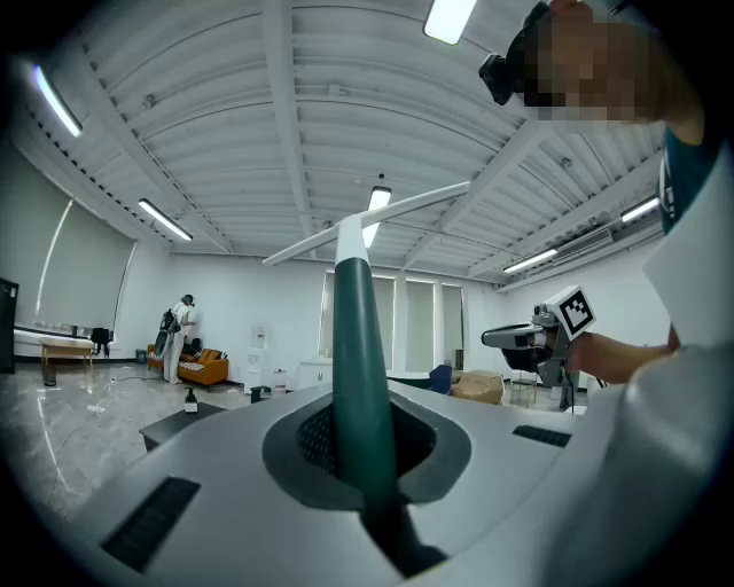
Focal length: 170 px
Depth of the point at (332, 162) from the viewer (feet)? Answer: About 5.3 ft from the camera.
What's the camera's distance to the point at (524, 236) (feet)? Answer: It's about 8.6 ft away.
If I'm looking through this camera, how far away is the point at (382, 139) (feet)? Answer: 4.4 ft from the camera.
